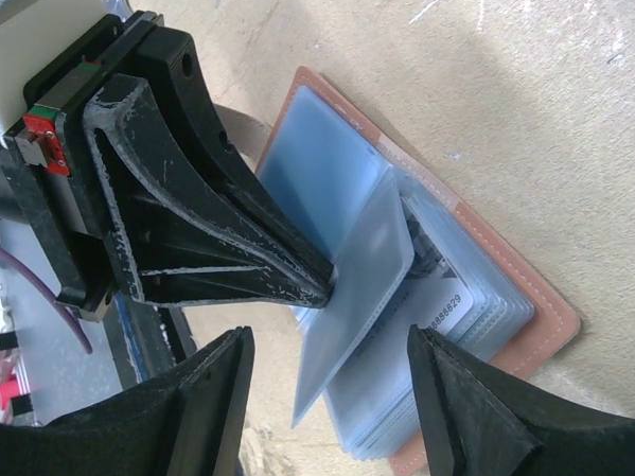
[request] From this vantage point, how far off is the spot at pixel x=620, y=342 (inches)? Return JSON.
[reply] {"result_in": 5.2}
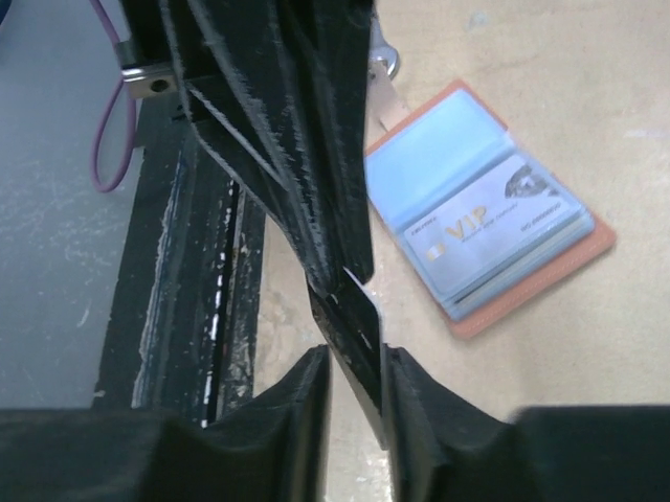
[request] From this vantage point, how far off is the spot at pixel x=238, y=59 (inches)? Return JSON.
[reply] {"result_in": 4.3}
